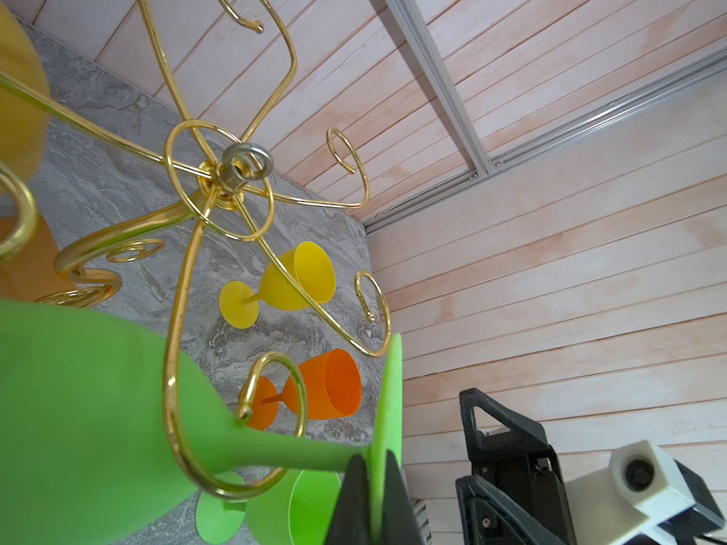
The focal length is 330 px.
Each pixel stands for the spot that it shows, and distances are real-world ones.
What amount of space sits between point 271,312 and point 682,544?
21.23 inches

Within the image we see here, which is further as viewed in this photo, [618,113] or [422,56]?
[618,113]

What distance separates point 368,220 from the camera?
101.6cm

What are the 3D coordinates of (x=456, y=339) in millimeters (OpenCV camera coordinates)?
(241, 165, 852)

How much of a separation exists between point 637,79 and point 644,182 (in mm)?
198

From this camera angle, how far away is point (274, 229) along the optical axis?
2.151 ft

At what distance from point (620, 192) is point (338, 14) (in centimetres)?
65.9

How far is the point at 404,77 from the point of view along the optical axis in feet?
1.985

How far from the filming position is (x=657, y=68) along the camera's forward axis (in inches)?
26.02

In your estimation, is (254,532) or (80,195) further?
(80,195)

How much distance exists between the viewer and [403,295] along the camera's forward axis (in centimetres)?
94.6

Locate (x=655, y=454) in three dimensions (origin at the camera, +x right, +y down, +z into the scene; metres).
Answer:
(0.185, 0.108, 0.203)

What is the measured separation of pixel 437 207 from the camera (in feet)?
3.054

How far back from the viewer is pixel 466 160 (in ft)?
2.763

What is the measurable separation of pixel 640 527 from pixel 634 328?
602 mm

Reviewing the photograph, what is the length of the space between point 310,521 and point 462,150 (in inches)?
29.73

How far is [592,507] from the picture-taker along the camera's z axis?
22.5 cm

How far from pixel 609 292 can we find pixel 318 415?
2.155ft

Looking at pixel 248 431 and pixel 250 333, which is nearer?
pixel 248 431

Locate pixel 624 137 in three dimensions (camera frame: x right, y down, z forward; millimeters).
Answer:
(573, -276, 718)

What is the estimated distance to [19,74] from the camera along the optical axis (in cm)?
16.4

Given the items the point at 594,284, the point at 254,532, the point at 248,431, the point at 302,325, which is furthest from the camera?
the point at 594,284

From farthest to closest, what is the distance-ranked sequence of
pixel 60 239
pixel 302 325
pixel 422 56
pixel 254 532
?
pixel 302 325, pixel 422 56, pixel 60 239, pixel 254 532
